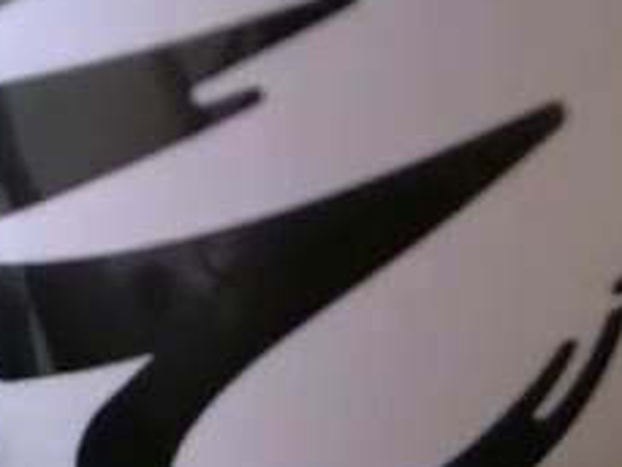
Q1. Report the depth value at the point at (6,338). In centimeters, please. Roughly is fine. Return JSON.
A1. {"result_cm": 6}

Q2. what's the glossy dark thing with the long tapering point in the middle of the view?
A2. it looks like a curved black shape, maybe part of a printed or stuck-on design, on a pale surface.

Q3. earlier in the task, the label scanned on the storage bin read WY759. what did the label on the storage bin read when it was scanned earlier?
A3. the storage bin's label read WY759.

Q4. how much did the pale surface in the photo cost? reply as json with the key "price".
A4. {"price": "can't tell from the photo"}

Q5. What's the depth of the point at (256,177) in this frame? In centimeters, please. Roughly is fine. Return JSON.
A5. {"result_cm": 5}

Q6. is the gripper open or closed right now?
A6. i can't tell, since no gripper fingers are clearly visible in this photo.

Q7. What is the distance between the camera and the spot at (384,175)? In centimeters, please. Roughly is fine. Return JSON.
A7. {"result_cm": 5}

